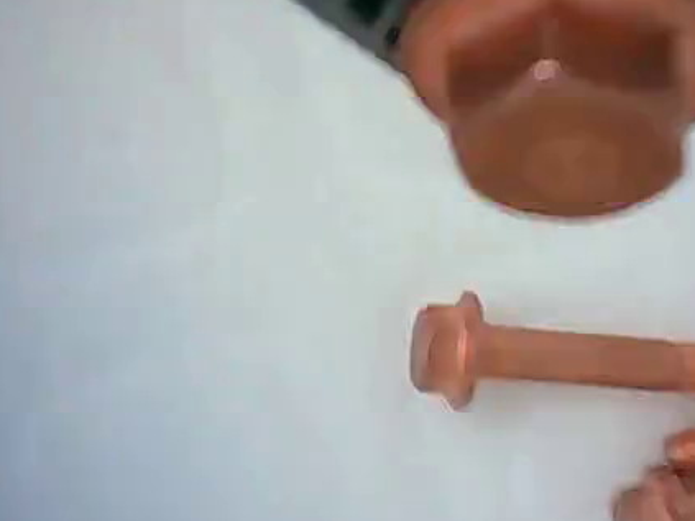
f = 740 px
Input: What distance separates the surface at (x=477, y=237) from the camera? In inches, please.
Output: 10.6 in
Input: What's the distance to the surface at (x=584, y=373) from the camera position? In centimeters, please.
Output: 23.1 cm
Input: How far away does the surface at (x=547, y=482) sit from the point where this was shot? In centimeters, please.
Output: 27.2 cm
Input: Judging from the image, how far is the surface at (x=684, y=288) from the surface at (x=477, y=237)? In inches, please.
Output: 2.9 in
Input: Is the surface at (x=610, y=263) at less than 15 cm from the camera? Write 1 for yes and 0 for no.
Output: 0
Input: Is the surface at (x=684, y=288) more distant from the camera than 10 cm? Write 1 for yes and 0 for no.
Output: 1
